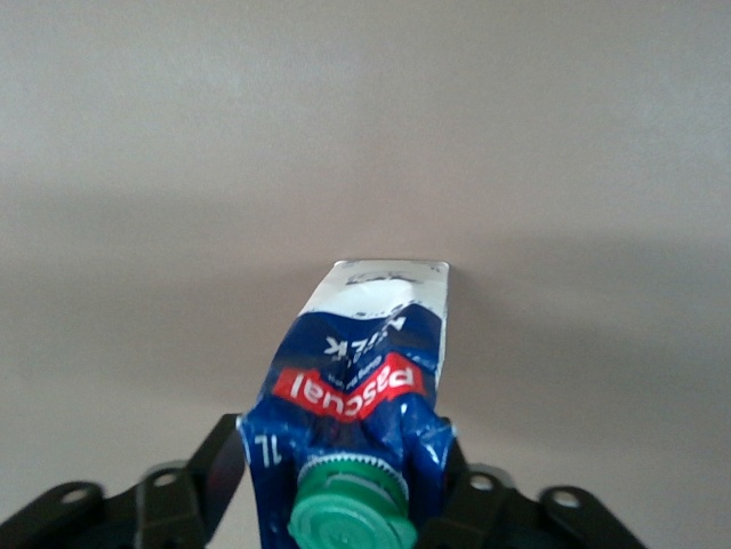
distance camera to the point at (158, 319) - 327 millimetres.
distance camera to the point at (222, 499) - 133 millimetres.
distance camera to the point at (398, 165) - 274 millimetres.
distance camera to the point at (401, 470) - 112 millimetres.
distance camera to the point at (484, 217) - 275 millimetres.
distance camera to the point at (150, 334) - 332 millimetres.
